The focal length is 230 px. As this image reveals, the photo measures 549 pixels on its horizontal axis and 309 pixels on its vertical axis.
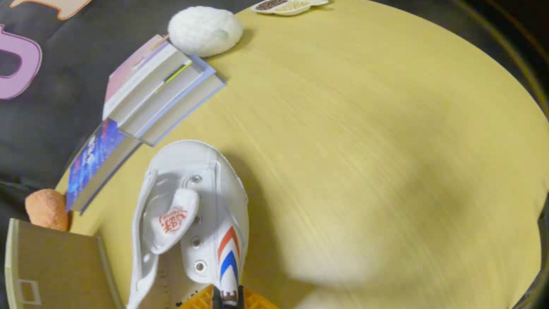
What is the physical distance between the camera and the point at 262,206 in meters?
0.210

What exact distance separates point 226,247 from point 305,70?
260 mm

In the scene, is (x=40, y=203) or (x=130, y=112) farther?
(x=40, y=203)

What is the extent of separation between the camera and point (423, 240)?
0.141 m

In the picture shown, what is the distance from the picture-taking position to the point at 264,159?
235 mm

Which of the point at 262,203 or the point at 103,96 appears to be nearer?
the point at 262,203

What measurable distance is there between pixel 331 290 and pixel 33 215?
2.167 ft

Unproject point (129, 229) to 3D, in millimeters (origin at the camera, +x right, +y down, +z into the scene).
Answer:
(-214, 120, 276)

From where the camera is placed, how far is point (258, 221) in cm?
20.4

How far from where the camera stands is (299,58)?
0.304 m

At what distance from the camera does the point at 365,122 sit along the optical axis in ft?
0.696

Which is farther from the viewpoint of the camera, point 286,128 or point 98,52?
point 98,52

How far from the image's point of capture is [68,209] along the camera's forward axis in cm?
33.4

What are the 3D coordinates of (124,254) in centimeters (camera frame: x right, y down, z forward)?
(-22.1, 16.3, 25.9)

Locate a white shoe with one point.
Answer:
(191, 222)

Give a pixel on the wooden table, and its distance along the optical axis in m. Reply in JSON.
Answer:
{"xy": [374, 151], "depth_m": 0.194}

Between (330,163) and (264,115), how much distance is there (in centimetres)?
10.8

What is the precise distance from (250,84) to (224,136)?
10.0 centimetres

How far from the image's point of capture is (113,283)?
0.758 feet
